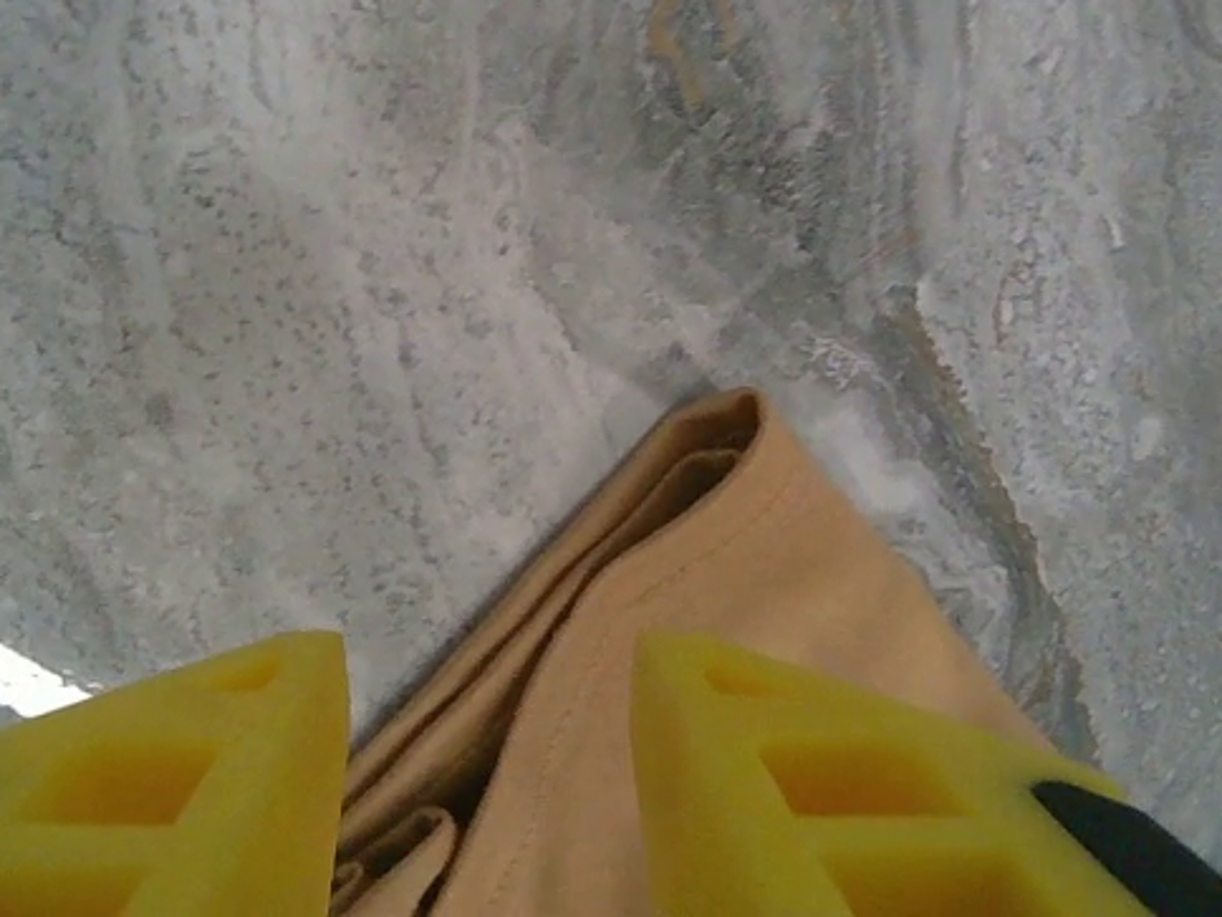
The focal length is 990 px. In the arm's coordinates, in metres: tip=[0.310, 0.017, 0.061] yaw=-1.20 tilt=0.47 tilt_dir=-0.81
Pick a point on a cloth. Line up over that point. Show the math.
Cloth: at (493, 797)
Where the gripper would land: (340, 484)
Gap right in the picture ≈ 0.021 m
Gap up in the picture ≈ -0.056 m
Picture right, in the arm's axes = (cos(yaw), sin(yaw)) = (cos(-1.20), sin(-1.20)) = (0.362, -0.932)
Picture up, in the arm's axes = (-sin(yaw), cos(yaw)) = (0.932, 0.362)
Move = gap right × picture right + gap up × picture up = 0.021 × (0.362, -0.932) + (-0.056) × (0.932, 0.362) = (-0.045, -0.040) m
Goal = tip + move = (0.310, 0.017) + (-0.045, -0.040) = (0.265, -0.023) m
Distance to move = √((-0.045)² + (-0.040)²) = 0.060 m
Already lined up (within 0.02 m)? 0.060 ≥ 0.02, so no
